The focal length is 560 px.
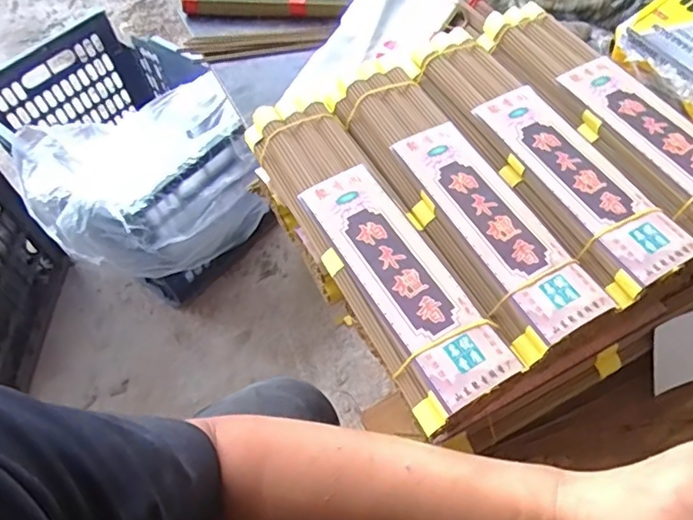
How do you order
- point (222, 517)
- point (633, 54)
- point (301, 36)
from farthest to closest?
point (301, 36), point (633, 54), point (222, 517)

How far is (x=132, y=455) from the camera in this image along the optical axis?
275mm

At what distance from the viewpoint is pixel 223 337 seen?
3.349 ft

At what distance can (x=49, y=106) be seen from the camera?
1.165 metres

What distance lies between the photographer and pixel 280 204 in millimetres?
521

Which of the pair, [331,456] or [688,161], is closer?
[331,456]

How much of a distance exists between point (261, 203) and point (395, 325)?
2.019ft

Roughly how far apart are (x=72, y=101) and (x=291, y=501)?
1.103 meters

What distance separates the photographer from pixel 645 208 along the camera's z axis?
0.411 m

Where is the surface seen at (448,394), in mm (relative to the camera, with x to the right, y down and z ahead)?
(65, 84, 352)

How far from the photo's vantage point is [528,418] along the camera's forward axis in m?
0.425

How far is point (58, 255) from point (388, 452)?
0.977 m

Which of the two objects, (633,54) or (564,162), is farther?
(633,54)

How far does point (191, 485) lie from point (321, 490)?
73mm

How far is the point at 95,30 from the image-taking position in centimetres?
114.6

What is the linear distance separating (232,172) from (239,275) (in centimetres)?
23.7

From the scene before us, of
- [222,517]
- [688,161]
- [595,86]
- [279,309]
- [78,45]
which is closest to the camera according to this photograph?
[222,517]

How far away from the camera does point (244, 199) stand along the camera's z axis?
947mm

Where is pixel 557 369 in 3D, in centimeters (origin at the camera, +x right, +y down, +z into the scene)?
(15.7, 8.2, 41.2)

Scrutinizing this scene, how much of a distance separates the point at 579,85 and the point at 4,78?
1016 mm

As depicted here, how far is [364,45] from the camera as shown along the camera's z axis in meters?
0.688

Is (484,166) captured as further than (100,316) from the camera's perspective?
No

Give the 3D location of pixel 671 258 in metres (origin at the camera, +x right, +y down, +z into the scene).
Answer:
(0.229, -0.001, 0.385)
